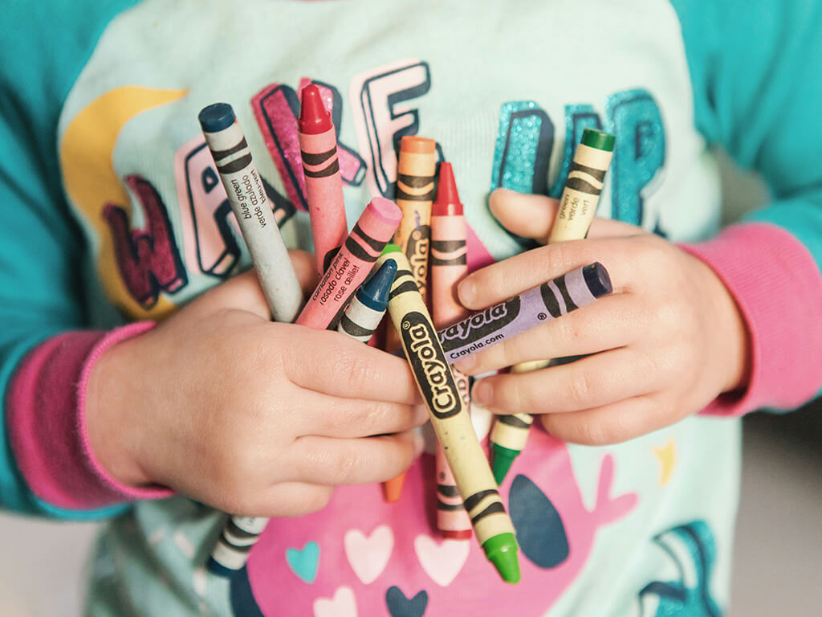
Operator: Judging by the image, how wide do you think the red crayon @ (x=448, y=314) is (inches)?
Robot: about 0.3 inches
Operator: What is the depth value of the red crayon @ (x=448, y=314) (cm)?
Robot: about 24.8 centimetres
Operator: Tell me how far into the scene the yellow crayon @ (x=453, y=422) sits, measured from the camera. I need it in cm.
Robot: about 22.1 centimetres
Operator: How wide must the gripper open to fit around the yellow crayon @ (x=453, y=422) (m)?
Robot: about 0.008 metres
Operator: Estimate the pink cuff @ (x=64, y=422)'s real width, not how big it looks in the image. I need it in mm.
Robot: about 51 millimetres
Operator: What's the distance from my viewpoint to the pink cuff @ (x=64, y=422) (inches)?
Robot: about 10.7 inches
